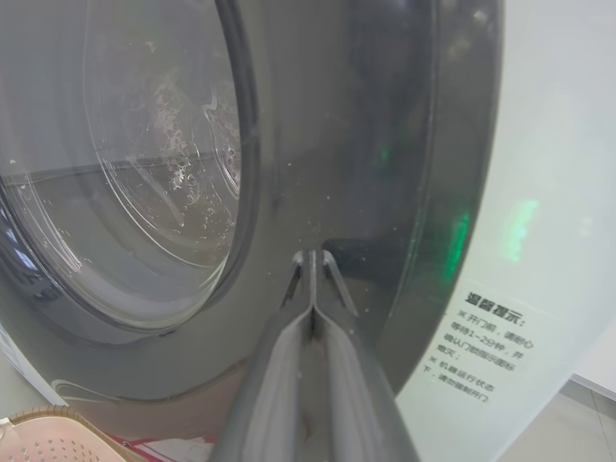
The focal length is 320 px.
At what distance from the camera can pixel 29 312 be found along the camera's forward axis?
10.00 inches

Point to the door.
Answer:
(353, 129)

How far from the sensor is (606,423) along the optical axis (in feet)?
2.149

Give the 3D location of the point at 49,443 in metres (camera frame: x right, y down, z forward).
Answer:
(-0.270, 0.220, 0.299)

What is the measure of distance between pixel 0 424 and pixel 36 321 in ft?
0.412

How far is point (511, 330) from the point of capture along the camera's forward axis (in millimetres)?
119

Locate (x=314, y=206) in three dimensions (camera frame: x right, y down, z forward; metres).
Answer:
(0.003, -0.010, 0.126)

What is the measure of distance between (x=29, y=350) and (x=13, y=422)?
0.098 m

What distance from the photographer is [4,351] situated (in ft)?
1.389

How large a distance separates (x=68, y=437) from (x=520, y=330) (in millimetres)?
418

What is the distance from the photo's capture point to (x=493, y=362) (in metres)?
0.124

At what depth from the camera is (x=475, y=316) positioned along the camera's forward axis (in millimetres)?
120

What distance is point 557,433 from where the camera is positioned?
0.601m

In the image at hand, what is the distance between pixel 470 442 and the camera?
0.446ft
